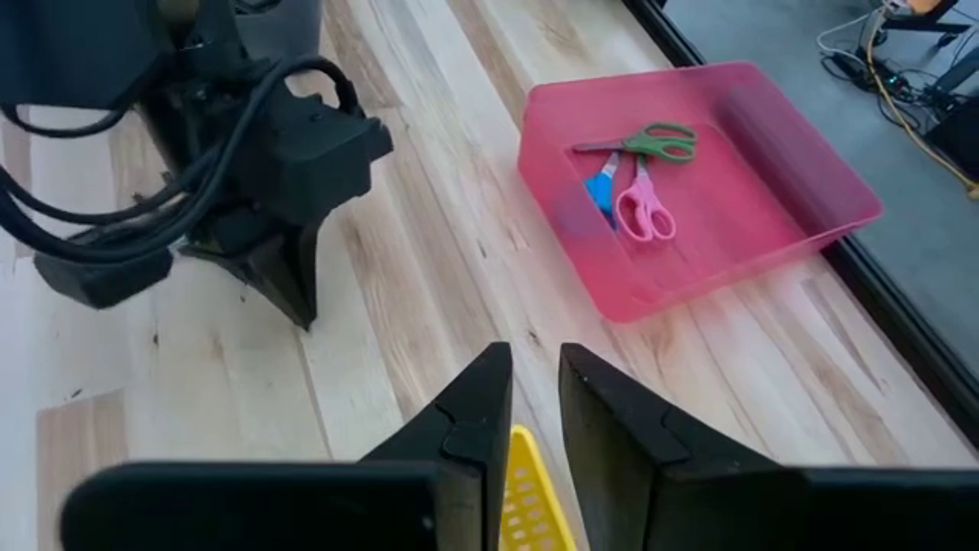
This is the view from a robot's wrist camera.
Does the robot need to move its hand up or down, as its camera sees things, to point at the green scissors at <664, 140>?
Answer:
up
How far must the jaws travel forward to reach the level of the green scissors at <664, 140> (metres)? Number only.
Answer:
0.388
Still short of the pink scissors at <644, 216> after the jaws advance 0.1 metres straight ahead?
Answer:
yes
